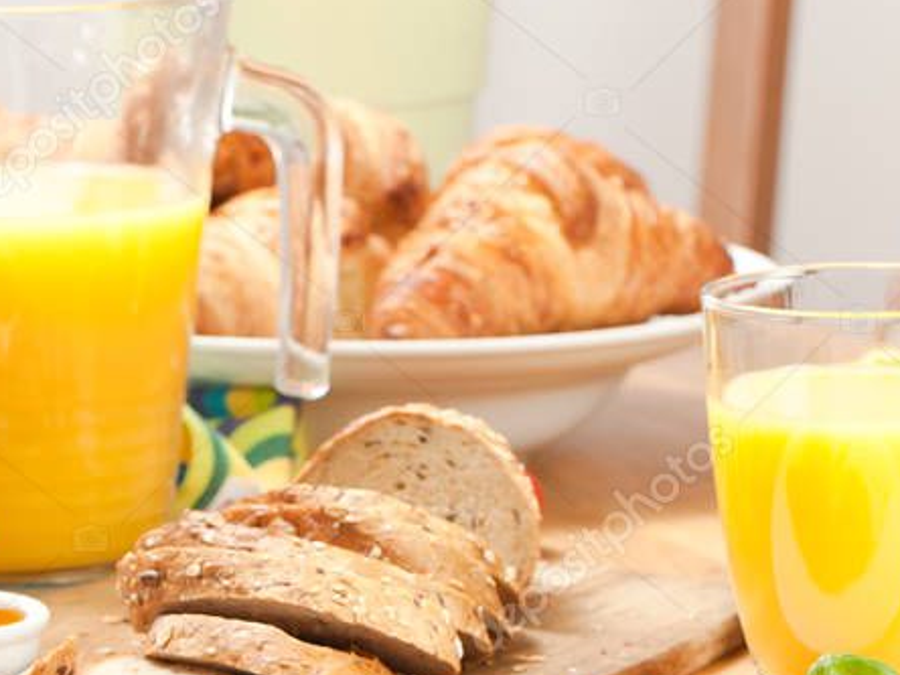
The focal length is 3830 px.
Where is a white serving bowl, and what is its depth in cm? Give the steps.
Pixel: (469, 369)
Endpoints: (195, 380), (773, 266)
Size in the image = √((773 − 195)² + (380 − 266)²) = 589 px
Actual size ≈ 20.4 cm
Distance from the camera = focal length × actual size / size in the image = 3830 × 20.4 / 589 = 132.7 cm
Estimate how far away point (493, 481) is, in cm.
121.0
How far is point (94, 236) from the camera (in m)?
1.19
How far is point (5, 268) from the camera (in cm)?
118.1
